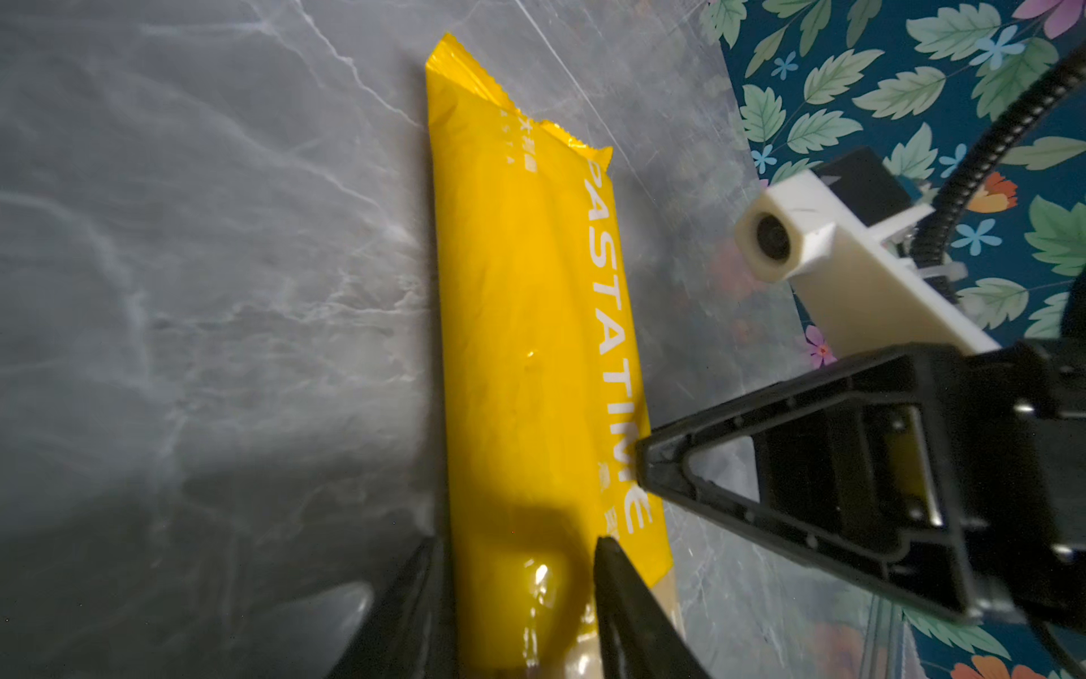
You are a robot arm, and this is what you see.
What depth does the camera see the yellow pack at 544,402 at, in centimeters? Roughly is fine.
10cm
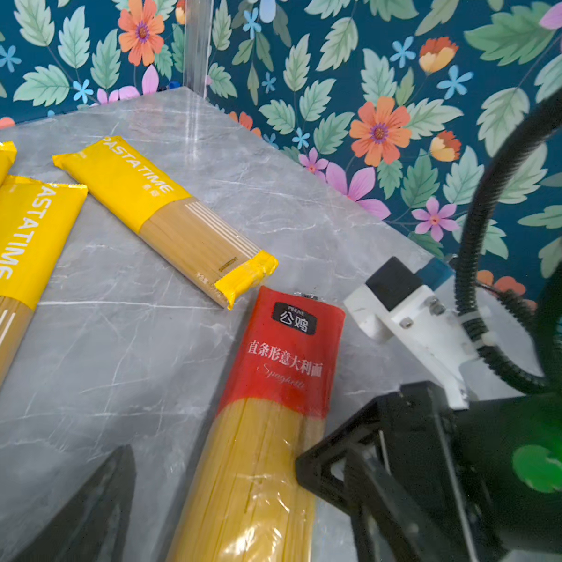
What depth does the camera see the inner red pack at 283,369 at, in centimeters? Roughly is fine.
25cm
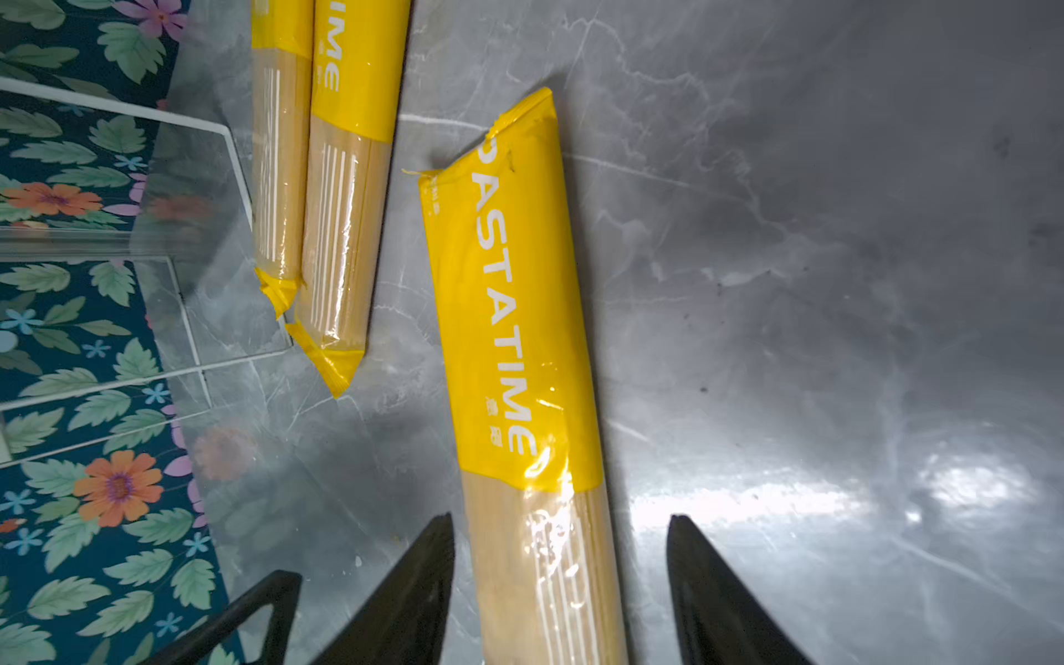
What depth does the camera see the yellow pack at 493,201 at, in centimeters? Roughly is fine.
15cm
